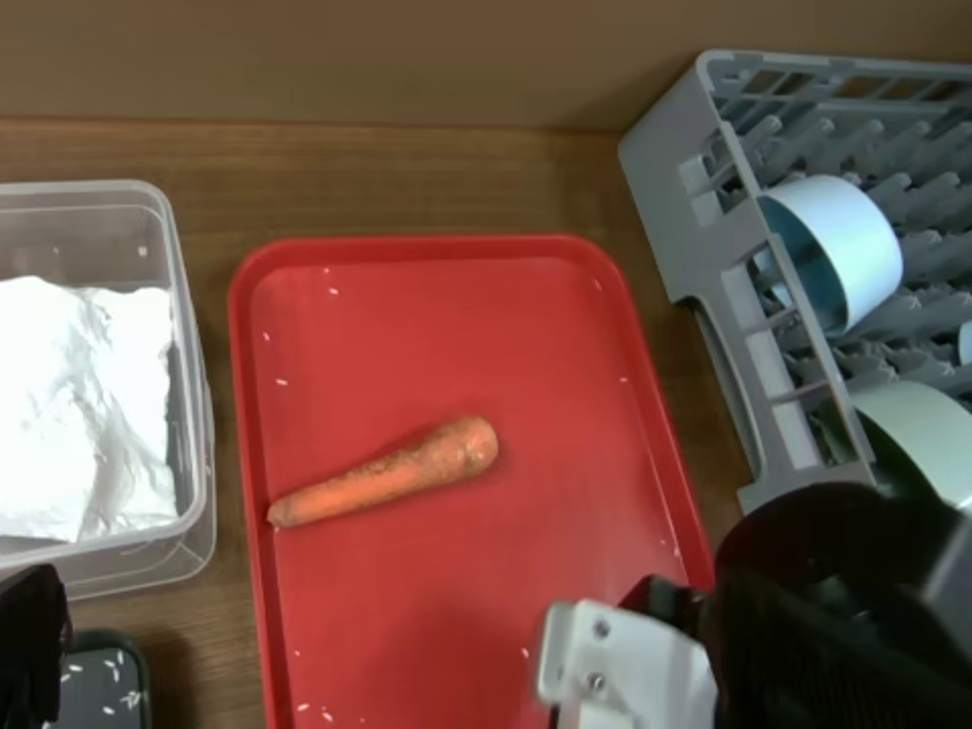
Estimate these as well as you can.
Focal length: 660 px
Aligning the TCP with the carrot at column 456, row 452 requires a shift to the right.
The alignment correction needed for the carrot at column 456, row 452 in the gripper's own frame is 4 cm to the right and 15 cm down.
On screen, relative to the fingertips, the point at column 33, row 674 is lower.
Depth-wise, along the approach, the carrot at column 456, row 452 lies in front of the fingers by 26 cm.
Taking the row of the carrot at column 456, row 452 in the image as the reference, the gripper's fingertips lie below it.
